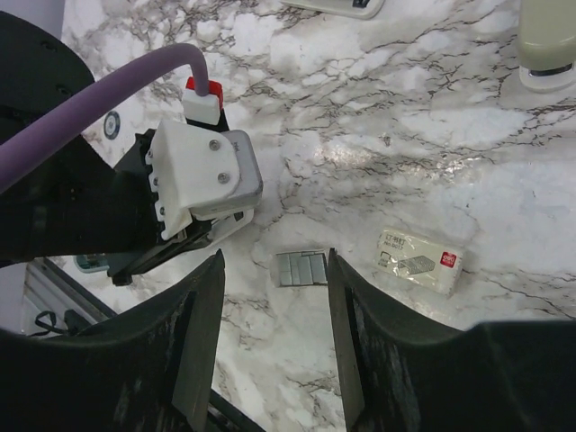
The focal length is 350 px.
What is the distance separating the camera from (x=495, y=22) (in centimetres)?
21.8

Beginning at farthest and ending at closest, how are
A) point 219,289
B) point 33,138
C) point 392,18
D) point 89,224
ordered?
point 392,18 > point 89,224 > point 219,289 > point 33,138

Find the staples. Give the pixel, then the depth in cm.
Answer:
(301, 267), 28.9 cm

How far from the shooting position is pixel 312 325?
0.295 meters

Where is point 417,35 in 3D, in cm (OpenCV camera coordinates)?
(8.9, -12.8, 24.6)

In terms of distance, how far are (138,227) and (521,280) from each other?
0.786 ft

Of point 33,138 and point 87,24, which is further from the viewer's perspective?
point 87,24

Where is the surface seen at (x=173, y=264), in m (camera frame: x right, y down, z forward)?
(-0.135, 0.053, 0.406)

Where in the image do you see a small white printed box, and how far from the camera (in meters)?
[418, 261], 0.229 meters

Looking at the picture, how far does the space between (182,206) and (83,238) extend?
72mm

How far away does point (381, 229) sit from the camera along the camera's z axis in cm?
26.1

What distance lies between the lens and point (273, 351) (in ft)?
1.050

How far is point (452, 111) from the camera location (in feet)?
0.763

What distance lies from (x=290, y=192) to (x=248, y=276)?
0.092 meters

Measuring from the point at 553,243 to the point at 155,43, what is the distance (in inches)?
17.89

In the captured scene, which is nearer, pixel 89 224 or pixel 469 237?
pixel 89 224

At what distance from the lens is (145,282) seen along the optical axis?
0.439 meters

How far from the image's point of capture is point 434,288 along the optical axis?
223 millimetres

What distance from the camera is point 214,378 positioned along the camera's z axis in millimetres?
365
